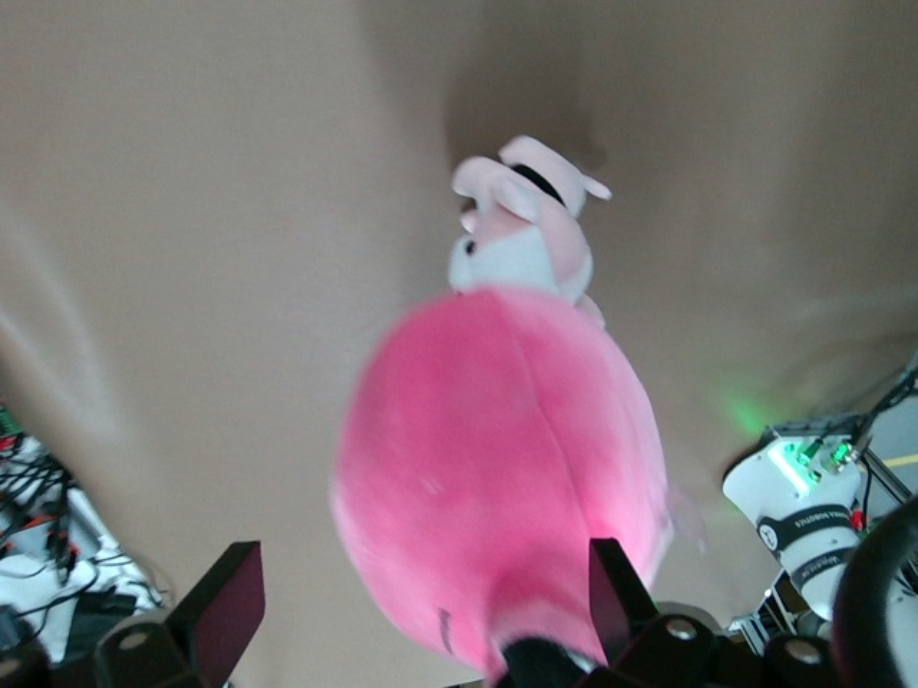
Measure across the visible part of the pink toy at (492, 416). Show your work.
Physical size ≈ 13.1 cm
Edges: (339, 454), (638, 381)
Size in pixels = √((638 − 339)² + (454 − 381)²) = 308 px
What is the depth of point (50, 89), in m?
0.428
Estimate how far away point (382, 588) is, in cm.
21.3
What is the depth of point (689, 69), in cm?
50.3
